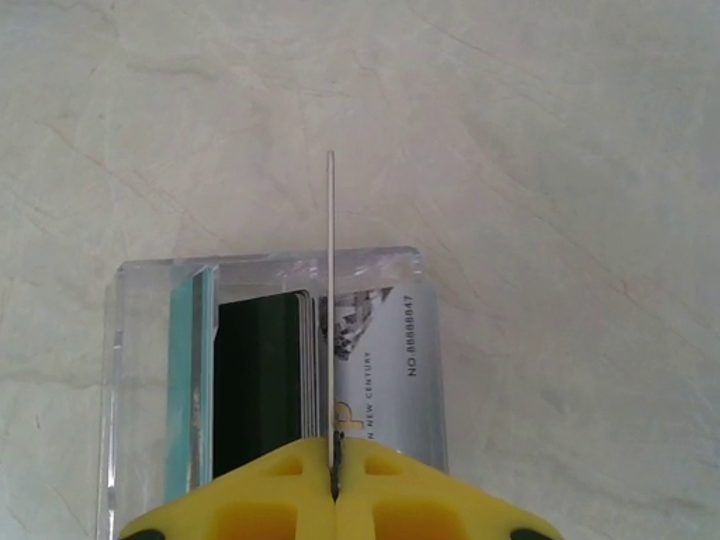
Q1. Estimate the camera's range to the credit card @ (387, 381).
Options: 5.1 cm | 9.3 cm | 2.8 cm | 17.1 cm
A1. 17.1 cm

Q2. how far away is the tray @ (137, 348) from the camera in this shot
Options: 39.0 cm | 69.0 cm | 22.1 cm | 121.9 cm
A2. 22.1 cm

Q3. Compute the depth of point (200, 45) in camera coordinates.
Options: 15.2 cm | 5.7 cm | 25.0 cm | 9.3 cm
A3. 25.0 cm

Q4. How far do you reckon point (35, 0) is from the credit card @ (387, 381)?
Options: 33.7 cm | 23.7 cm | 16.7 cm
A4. 23.7 cm

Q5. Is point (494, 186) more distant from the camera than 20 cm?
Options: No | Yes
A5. Yes

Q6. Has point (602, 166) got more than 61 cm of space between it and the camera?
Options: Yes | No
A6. No

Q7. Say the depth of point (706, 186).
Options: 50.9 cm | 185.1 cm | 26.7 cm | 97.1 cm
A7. 26.7 cm

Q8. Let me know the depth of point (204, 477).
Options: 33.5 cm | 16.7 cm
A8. 16.7 cm

